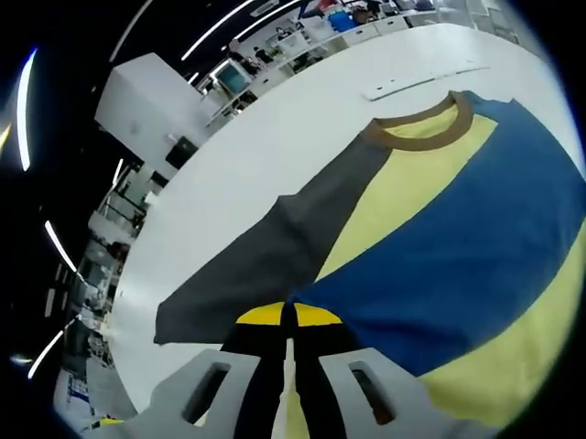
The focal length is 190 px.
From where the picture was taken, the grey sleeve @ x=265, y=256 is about 18.9 centimeters away.
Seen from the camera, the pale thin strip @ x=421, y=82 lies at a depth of 18.3 centimeters.
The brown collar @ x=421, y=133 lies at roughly 14.4 centimeters from the camera.
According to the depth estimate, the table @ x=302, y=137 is 28.0 centimeters from the camera.
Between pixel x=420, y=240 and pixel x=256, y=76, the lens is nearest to pixel x=420, y=240.
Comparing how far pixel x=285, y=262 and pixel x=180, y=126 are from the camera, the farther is pixel x=180, y=126.
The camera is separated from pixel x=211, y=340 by 17.1 centimeters.
